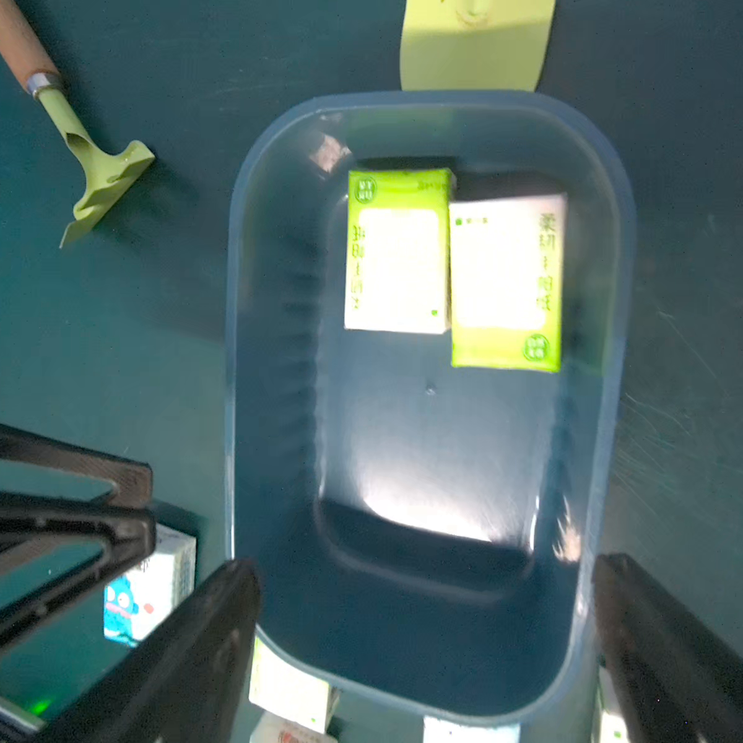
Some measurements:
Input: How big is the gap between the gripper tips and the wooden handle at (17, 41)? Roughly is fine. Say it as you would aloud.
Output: Three hundred seventy millimetres.
